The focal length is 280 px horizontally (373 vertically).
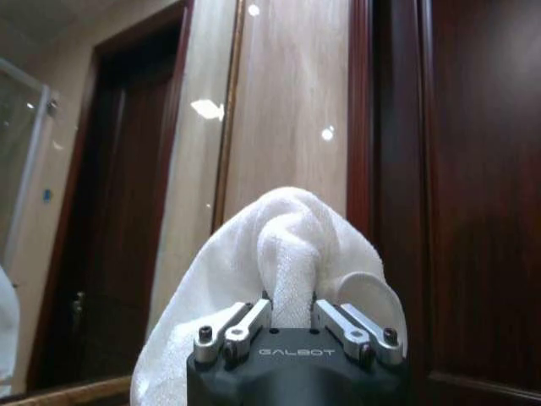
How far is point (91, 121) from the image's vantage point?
1.543 m

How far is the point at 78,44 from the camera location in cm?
175.9

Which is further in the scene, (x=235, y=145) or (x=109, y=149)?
(x=109, y=149)

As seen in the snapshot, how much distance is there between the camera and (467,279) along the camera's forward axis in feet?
2.334

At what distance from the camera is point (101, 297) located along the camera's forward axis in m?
1.199

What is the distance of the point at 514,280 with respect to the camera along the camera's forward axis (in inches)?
26.33

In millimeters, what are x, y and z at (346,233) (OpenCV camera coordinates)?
(54, 15, 211)

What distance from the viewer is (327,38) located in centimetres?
95.3

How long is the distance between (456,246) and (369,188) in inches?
10.01

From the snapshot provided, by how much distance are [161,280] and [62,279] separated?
2.284 ft

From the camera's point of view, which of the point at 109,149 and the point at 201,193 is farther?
the point at 109,149

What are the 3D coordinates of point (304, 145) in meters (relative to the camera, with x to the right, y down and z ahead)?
(0.095, -0.154, 0.905)

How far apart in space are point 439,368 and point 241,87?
906 millimetres

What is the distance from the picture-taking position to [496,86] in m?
0.768

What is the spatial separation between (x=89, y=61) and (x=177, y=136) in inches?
38.83

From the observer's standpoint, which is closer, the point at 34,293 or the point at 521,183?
the point at 521,183

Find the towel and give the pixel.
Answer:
(286, 251)

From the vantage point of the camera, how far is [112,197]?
4.676ft
